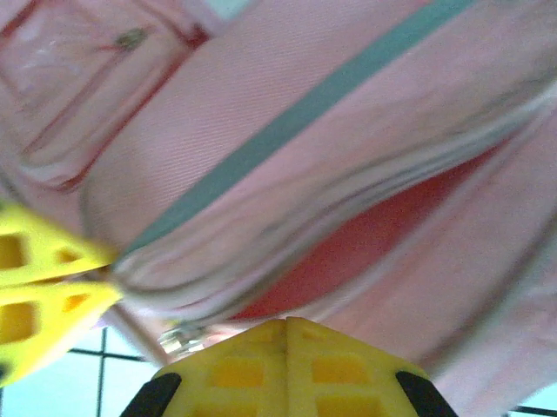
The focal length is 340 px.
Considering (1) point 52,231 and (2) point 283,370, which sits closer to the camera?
(2) point 283,370

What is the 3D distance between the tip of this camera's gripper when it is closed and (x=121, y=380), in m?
0.249

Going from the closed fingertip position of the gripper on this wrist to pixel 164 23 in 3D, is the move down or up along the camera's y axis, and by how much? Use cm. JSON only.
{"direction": "up", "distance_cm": 14.5}

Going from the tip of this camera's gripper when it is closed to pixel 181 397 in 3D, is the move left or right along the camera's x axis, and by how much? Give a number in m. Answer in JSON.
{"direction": "left", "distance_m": 0.018}

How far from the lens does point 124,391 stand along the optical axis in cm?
27.7

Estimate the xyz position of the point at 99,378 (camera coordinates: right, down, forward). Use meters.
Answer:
(-0.148, 0.138, 0.282)

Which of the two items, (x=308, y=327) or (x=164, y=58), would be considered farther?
(x=164, y=58)

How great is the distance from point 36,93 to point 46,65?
1.9 centimetres

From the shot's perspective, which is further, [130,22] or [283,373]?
[130,22]

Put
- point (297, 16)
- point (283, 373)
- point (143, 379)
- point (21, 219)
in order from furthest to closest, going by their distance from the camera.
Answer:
1. point (143, 379)
2. point (297, 16)
3. point (21, 219)
4. point (283, 373)

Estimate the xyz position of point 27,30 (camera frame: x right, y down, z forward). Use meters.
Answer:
(-0.162, -0.118, 0.221)

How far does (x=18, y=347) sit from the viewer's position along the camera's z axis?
94 millimetres

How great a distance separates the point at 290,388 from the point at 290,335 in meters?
0.019

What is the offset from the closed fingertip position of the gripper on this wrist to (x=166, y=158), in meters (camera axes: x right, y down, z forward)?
(-0.053, -0.059, 0.065)

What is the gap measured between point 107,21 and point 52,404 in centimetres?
30.5

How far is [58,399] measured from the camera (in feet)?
0.947

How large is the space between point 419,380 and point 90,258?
0.324 feet

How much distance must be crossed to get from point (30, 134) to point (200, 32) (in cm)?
11.8

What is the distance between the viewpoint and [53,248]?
10.4 cm

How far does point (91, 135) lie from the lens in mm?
191

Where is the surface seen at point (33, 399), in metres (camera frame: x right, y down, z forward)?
(-0.211, 0.161, 0.294)

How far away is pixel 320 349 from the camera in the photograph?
7.3 centimetres

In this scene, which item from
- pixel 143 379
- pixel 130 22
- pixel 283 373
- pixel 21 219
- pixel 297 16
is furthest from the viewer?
pixel 143 379

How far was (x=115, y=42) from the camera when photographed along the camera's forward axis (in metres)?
0.205

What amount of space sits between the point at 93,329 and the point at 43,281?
0.221m

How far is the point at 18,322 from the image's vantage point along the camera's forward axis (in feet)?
0.319

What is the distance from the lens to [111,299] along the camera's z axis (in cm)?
11.3
